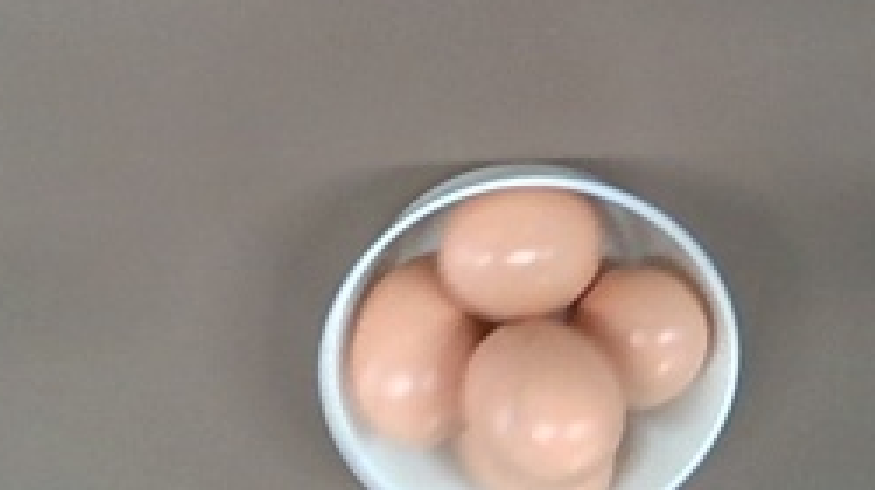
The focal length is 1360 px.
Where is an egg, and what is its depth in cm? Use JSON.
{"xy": [523, 246], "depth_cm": 38.1}
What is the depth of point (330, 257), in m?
0.428
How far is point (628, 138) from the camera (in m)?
0.414
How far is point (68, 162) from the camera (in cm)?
41.6
